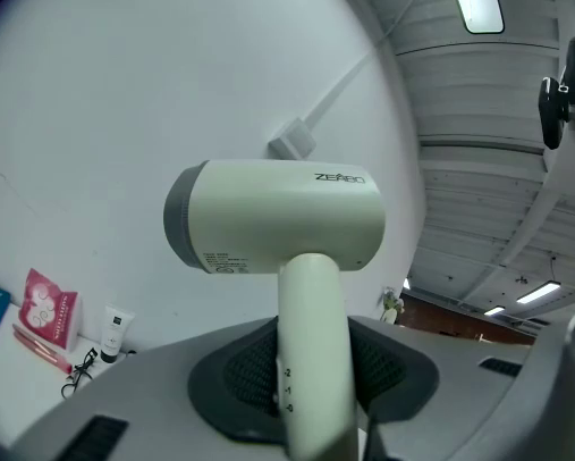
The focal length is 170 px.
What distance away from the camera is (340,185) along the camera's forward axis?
93mm

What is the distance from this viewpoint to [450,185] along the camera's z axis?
1.29 metres

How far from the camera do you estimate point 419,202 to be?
4.578ft

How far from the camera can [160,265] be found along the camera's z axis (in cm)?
27.5

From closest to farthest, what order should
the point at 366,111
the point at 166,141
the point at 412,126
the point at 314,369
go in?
the point at 314,369
the point at 166,141
the point at 366,111
the point at 412,126

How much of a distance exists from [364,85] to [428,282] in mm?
4727

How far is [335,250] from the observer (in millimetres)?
94

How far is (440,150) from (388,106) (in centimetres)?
88.1

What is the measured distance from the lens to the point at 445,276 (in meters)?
2.75

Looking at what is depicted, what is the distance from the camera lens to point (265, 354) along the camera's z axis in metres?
0.07

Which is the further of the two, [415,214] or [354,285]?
[415,214]

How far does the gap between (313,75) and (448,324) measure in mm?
5964

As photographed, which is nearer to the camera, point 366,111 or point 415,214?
point 366,111

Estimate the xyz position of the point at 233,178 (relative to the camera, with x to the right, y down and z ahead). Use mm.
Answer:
(-31, -29, 93)

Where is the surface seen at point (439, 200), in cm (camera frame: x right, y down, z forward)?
(175.9, -36.9, 153.4)

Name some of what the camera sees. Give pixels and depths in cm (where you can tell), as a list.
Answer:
- cream-coloured plastic hair dryer (284, 218): 9.0 cm
- pink packet (47, 300)
- small white tube (115, 332)

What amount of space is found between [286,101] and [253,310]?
0.53m

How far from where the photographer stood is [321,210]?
90 mm
